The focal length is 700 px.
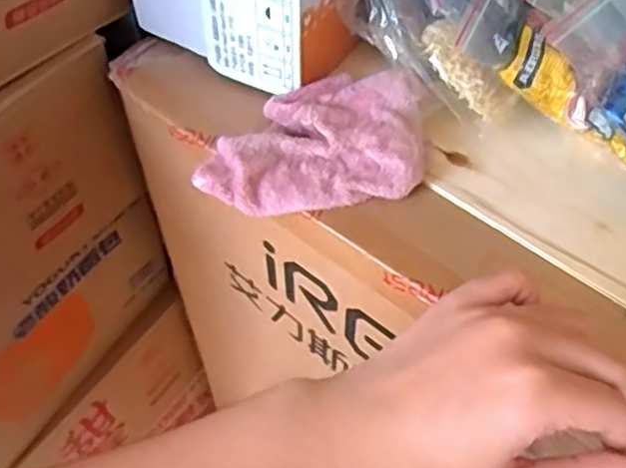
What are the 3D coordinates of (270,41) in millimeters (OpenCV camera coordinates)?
(-33, -149, 535)

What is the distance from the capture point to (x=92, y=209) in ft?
2.300

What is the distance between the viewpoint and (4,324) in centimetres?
70.1

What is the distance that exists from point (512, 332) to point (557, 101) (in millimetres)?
316

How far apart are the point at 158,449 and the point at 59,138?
392 mm

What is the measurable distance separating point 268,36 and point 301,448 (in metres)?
0.355

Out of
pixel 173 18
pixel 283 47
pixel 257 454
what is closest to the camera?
pixel 257 454

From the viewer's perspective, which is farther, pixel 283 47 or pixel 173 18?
pixel 173 18

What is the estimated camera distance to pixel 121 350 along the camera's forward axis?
0.897m

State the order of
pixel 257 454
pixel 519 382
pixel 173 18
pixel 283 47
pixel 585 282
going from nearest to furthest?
1. pixel 519 382
2. pixel 257 454
3. pixel 585 282
4. pixel 283 47
5. pixel 173 18

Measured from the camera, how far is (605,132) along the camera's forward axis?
519 mm

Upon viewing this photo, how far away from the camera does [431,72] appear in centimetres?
53.7

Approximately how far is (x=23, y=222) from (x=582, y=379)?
20.55 inches

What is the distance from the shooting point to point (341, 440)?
26.0 centimetres

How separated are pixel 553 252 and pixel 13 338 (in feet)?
1.777

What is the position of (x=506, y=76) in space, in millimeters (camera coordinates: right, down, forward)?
(146, -119, 514)

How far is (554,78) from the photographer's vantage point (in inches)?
20.12

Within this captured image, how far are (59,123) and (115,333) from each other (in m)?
0.362

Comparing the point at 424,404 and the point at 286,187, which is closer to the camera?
the point at 424,404

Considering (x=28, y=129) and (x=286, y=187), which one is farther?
(x=28, y=129)

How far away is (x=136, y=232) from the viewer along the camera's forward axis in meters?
0.814

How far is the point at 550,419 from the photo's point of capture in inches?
9.67

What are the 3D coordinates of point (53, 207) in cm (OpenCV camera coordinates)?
(-24.0, -2.5, 65.4)
